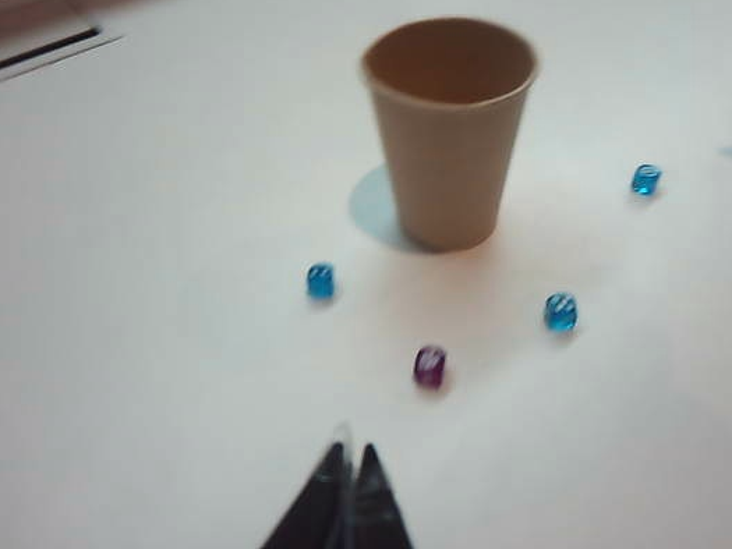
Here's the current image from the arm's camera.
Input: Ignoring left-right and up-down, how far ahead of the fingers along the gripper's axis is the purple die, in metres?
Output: 0.135 m.
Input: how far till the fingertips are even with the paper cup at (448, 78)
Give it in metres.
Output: 0.242 m.
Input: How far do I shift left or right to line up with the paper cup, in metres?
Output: 0.025 m to the right.
